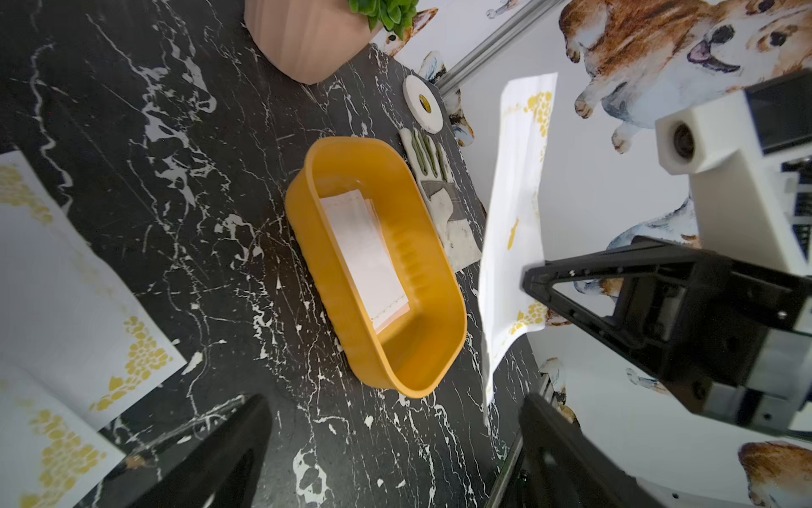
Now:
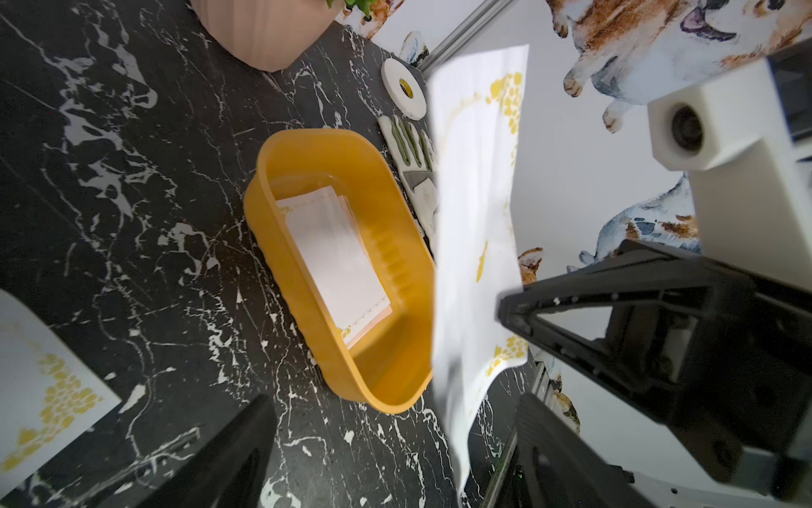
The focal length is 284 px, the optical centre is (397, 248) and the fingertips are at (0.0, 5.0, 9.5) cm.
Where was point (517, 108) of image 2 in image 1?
[547, 117]
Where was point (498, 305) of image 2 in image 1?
[523, 276]
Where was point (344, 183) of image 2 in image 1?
[370, 187]
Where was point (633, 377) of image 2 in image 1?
[633, 340]
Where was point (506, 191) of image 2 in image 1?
[535, 182]
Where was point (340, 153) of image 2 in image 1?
[369, 159]
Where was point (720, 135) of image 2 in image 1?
[706, 145]
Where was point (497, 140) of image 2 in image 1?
[530, 141]
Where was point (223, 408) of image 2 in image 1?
[264, 381]
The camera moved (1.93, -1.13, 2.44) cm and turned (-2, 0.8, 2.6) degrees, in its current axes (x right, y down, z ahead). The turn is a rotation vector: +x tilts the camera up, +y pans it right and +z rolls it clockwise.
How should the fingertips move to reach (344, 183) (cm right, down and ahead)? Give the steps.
Same point in image 1: (370, 187)
Lens distortion: small
With the camera's turn undone = (370, 187) rotated by (2, -0.8, -2.6) degrees = (363, 178)
Disparity in x = 363 − 344 = 19 px
Pixels from centre = 363 − 397 = -34 px
Depth = (focal length × move right − pixels from centre × move ahead) / disparity = (284 × 1.93 − (-34) × 2.44) / 19 = (548.12 − (-82.96)) / 19 = 631.08 / 19 = 33.2 cm
Right of the camera ≈ -6.1 cm
Down from the camera ≈ -7.1 cm
From the fingertips = (right, down, depth) − fingertips = (-6.1, -7.1, 33.2) − (0.0, 5.0, 9.5) = (-6.1, -12.1, 23.7) cm
Would the fingertips close on that exact spot? no
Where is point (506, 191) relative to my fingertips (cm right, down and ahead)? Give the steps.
Same point in image 1: (535, 182)
Lens distortion: small, but non-square pixels can throw off triangulation
Estimated depth ≈ 13.1 cm
Right of the camera = (x − centre x) × depth / focal length = (506 − 397) × 13.1 / 284 = 5.0 cm
Down from the camera = (y − centre y) × depth / focal length = (191 − 248) × 13.1 / 284 = -2.6 cm
From the fingertips = (right, down, depth) − fingertips = (5.0, -2.6, 13.1) − (0.0, 5.0, 9.5) = (5.0, -7.6, 3.6) cm
Would the fingertips close on that exact spot? no
